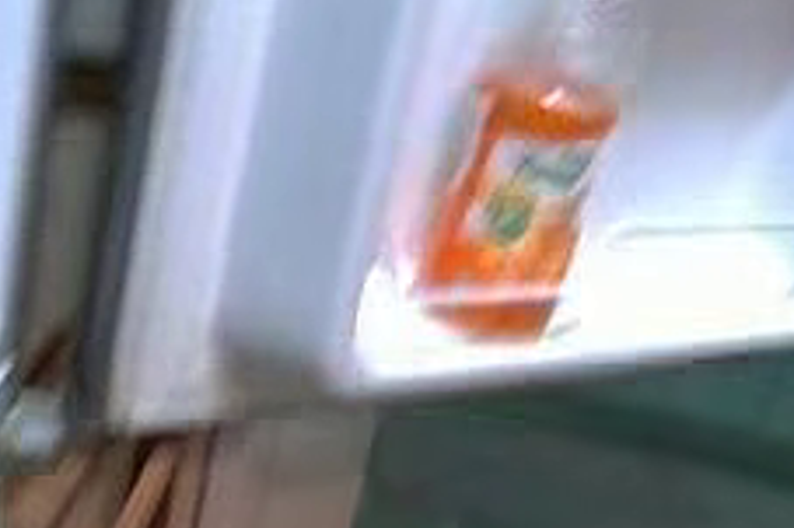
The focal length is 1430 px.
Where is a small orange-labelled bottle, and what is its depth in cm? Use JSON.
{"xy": [547, 99], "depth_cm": 51.7}
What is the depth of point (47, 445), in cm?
52.6
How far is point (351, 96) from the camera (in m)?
0.46
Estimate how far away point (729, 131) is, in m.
0.65
